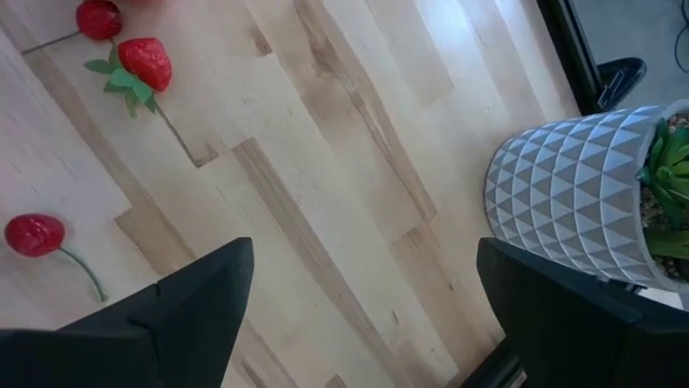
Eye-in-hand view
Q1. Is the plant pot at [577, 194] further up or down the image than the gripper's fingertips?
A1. up

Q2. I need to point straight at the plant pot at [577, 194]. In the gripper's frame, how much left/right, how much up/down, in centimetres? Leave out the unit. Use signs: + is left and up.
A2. (-15.0, -2.9)

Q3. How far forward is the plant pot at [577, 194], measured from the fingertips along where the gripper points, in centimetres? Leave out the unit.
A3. 12.7

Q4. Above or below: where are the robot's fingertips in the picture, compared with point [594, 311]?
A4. above

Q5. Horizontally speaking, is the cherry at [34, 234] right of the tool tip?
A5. no

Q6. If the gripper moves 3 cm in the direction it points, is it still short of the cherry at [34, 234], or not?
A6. yes

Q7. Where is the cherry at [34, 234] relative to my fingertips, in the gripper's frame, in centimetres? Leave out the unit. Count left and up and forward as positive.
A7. (17.3, -2.9, 6.7)

